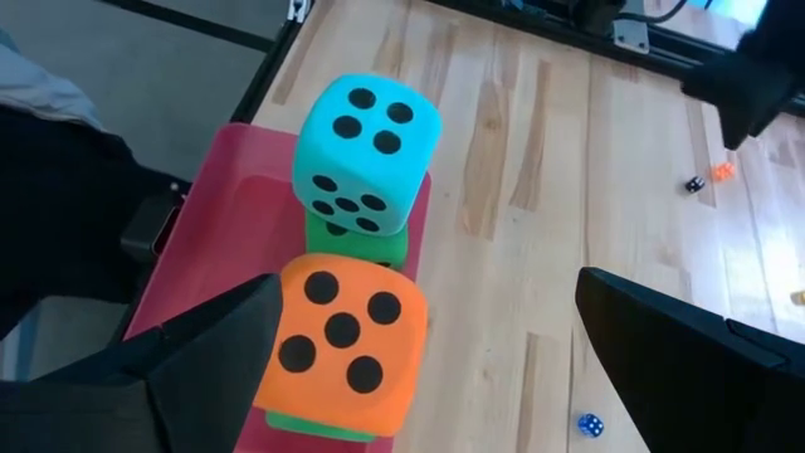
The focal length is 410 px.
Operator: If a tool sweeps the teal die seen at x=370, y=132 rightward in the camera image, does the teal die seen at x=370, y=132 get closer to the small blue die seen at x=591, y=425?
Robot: yes
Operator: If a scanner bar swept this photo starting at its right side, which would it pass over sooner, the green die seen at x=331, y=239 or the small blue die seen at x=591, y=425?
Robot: the small blue die
